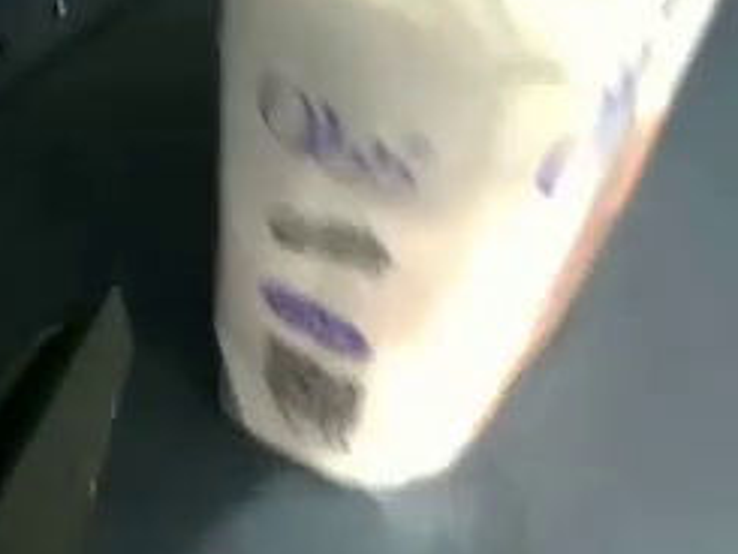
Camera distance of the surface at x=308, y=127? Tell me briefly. The surface at x=308, y=127 has a depth from the camera of 15.9 cm.
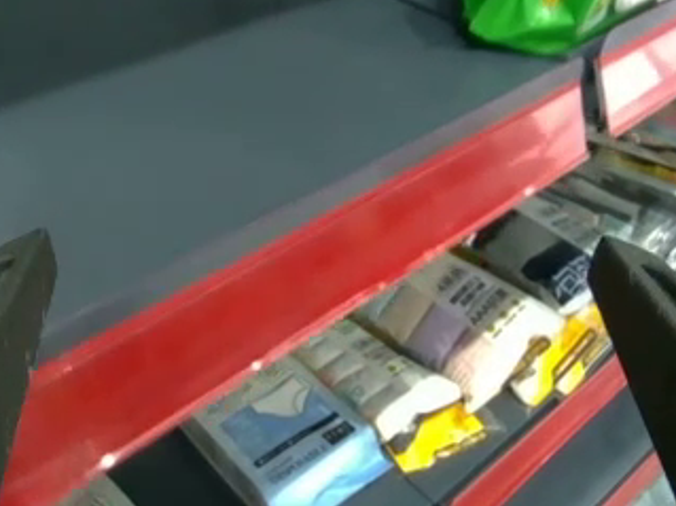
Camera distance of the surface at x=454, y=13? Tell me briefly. The surface at x=454, y=13 has a depth from the camera of 40.3 cm.
